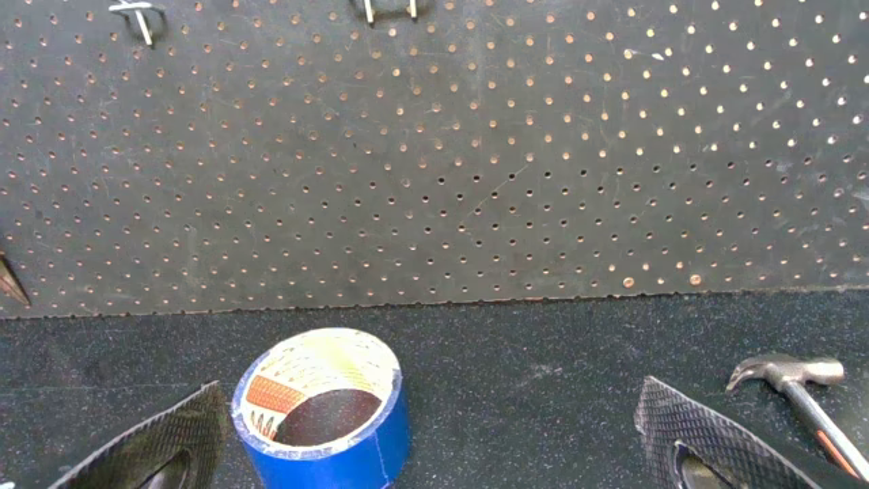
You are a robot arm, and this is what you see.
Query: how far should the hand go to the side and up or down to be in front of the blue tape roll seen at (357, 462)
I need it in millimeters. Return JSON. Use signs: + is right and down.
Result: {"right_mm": -39, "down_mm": 128}
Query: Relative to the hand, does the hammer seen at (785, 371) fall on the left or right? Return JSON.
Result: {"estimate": "right"}
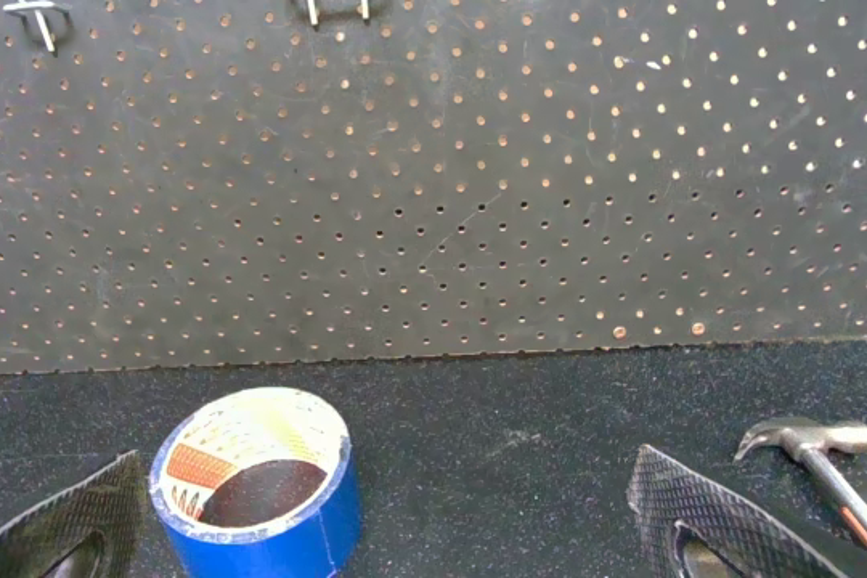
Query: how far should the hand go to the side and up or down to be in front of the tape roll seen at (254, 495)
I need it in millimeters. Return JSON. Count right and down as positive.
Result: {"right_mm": -78, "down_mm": 164}
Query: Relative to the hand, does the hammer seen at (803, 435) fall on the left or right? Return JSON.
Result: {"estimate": "right"}
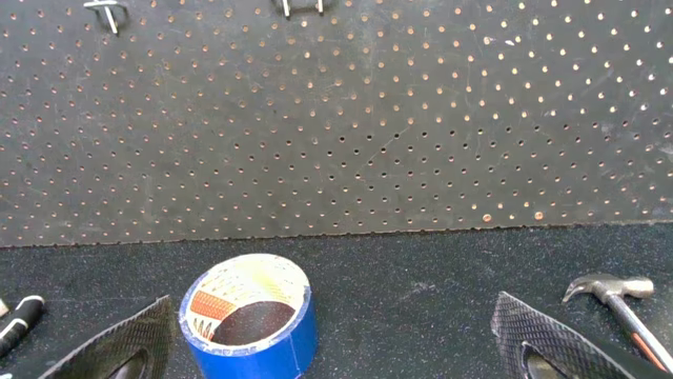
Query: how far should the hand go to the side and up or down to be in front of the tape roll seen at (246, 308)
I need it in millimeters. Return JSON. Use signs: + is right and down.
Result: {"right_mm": -82, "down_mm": 163}
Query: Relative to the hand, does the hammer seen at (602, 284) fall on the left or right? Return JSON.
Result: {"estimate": "right"}
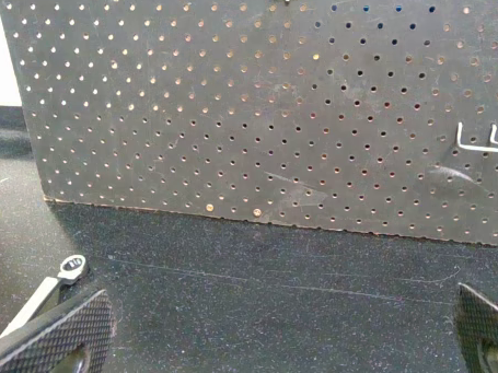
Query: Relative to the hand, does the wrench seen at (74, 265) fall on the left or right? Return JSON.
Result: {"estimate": "left"}
